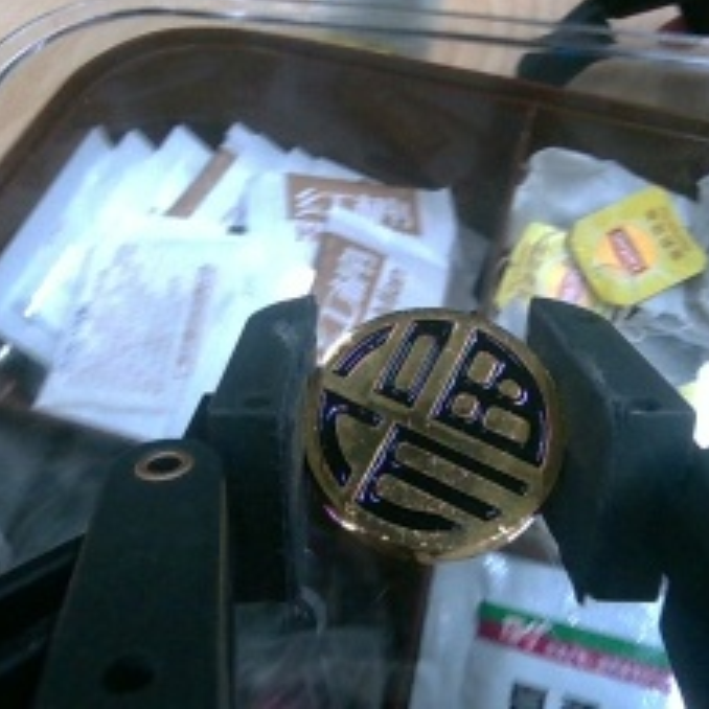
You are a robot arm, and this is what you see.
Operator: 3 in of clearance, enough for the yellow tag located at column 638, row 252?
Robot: yes
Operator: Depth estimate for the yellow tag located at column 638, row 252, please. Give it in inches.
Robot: 7.3 in
